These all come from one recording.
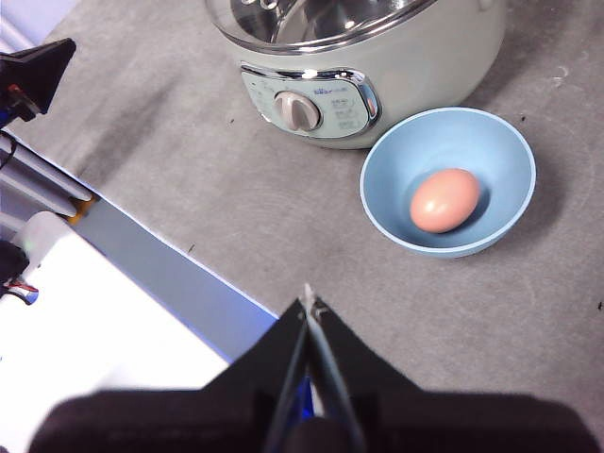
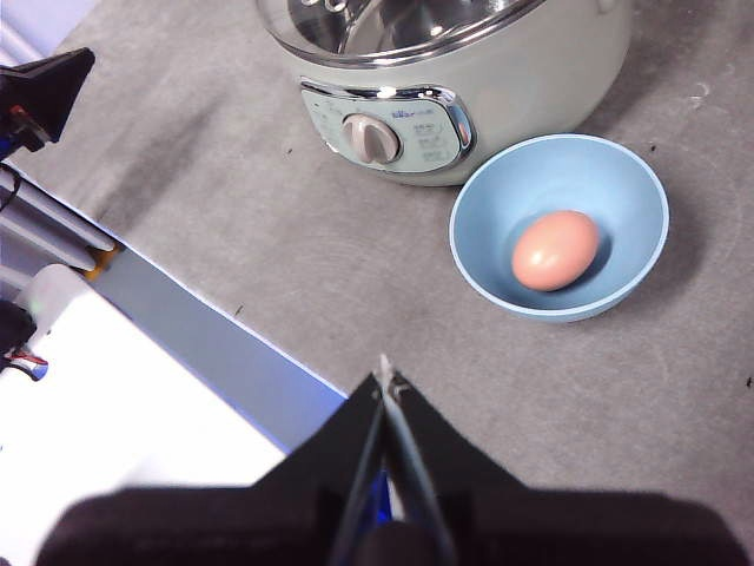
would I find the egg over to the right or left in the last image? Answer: right
